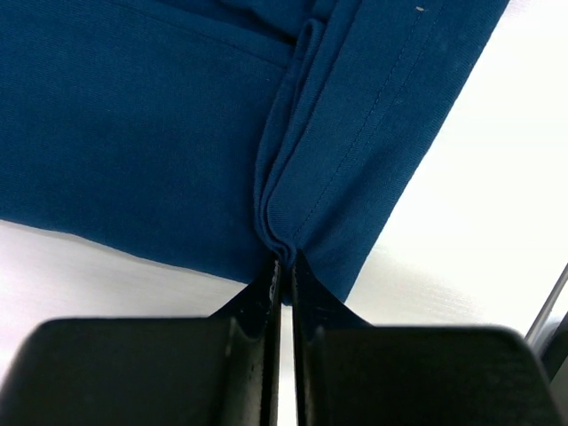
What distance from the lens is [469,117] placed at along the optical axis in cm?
14.1

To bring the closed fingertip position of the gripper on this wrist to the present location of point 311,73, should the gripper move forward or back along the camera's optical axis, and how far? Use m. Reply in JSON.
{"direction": "back", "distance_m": 0.024}

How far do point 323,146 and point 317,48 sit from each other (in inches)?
1.38

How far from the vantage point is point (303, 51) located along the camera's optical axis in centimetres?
12.6

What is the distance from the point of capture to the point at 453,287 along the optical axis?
0.544 ft

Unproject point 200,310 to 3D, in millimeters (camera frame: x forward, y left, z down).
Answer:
(160, 41, 44)

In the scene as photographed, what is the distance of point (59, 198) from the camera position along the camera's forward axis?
5.38 inches

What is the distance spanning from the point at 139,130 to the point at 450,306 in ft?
0.529

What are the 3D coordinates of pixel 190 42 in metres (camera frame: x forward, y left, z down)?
(0.126, 0.036, -0.063)

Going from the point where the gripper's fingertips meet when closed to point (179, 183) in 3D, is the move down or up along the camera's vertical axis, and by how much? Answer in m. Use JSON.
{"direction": "up", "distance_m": 0.031}

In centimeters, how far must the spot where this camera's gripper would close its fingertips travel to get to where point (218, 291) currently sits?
3.5

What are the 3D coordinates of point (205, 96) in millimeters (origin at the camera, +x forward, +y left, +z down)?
(132, 32, -45)

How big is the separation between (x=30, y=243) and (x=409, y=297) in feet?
0.557

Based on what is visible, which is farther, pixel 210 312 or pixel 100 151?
pixel 210 312

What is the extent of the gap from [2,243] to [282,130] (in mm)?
126

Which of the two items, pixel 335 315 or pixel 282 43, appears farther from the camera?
pixel 282 43

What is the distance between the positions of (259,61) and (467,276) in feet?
0.439

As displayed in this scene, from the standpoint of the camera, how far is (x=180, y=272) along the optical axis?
0.153 m

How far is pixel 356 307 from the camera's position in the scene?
0.165 metres

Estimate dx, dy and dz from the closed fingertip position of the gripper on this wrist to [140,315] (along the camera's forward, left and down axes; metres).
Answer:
(0.009, 0.066, 0.028)

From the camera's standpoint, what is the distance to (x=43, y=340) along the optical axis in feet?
0.109

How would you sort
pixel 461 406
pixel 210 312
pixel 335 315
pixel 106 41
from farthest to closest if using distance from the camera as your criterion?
pixel 210 312, pixel 106 41, pixel 335 315, pixel 461 406

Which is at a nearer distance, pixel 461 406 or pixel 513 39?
pixel 461 406

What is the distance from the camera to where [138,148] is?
136 mm

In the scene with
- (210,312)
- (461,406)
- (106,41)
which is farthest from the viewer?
(210,312)

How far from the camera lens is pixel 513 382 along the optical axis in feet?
0.100

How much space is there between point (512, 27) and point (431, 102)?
0.141 ft
